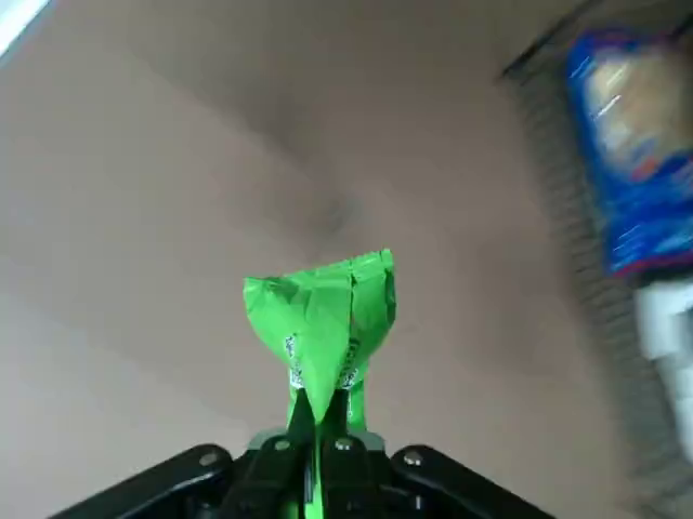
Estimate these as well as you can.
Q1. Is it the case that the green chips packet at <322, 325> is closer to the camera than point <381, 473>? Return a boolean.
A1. False

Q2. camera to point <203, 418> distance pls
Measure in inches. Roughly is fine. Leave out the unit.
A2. 12

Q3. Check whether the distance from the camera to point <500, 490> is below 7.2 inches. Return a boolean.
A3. True

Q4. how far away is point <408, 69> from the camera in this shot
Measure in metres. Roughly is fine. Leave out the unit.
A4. 0.35

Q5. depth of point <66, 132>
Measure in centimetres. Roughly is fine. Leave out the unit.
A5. 30

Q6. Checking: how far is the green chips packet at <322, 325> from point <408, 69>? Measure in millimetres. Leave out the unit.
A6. 287

